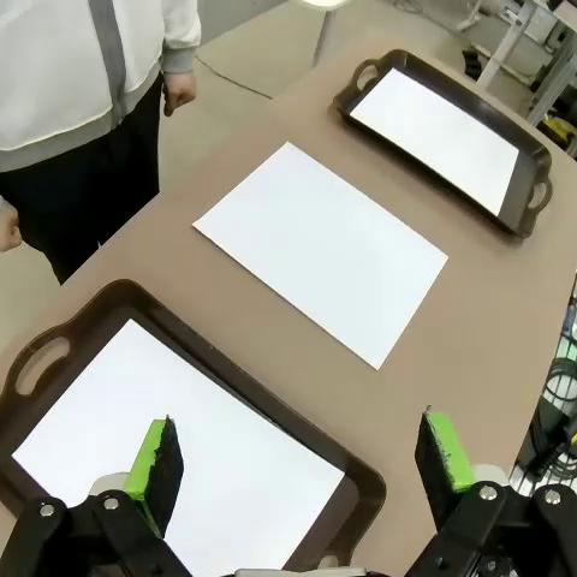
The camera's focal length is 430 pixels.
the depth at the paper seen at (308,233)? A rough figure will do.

57 cm

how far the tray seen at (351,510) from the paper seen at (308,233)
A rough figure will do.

35 cm

